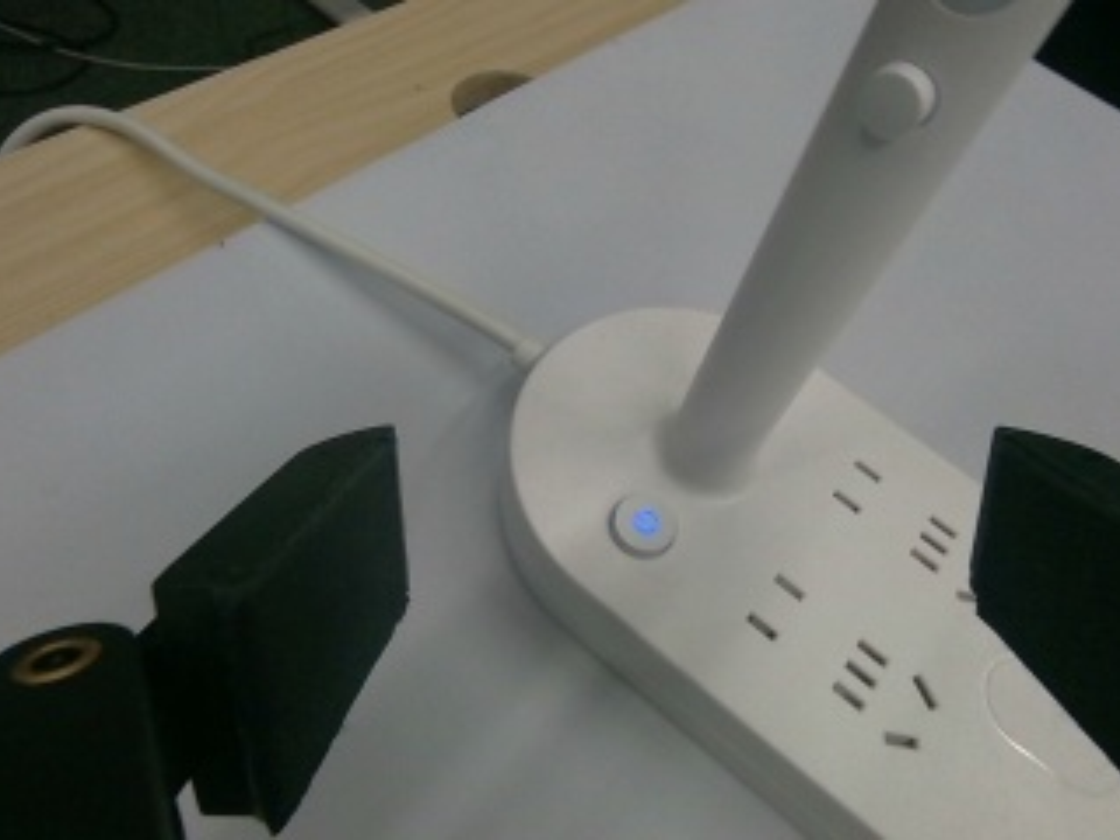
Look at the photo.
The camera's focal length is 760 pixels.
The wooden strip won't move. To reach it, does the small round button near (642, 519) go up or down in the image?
Up.
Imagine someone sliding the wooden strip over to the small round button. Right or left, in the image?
Right.
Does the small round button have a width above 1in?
No.
